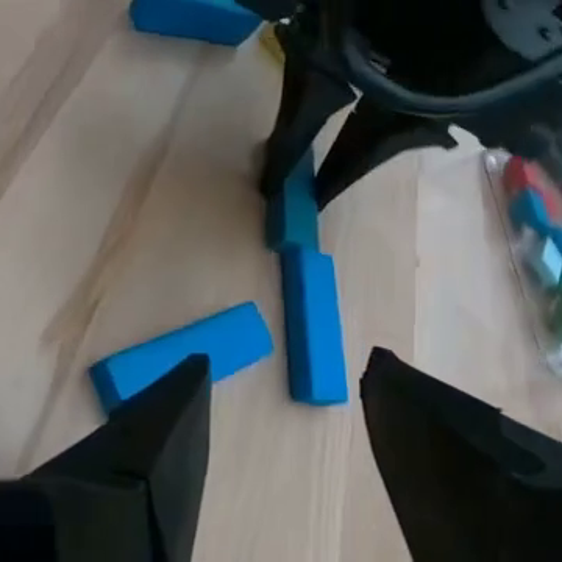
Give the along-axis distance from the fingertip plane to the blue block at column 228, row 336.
0.090 meters

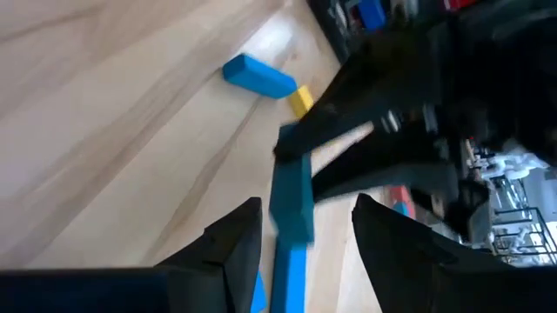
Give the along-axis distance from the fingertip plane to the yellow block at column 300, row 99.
0.220 meters

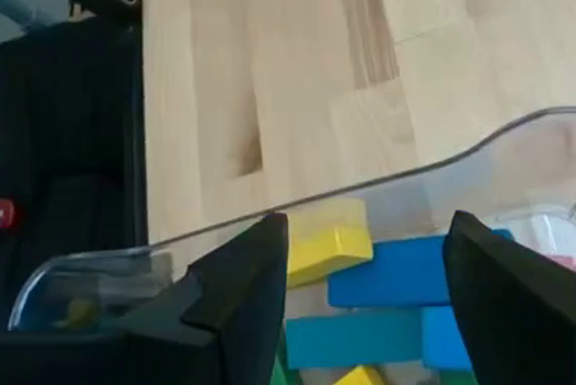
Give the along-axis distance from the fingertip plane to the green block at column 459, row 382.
0.065 meters

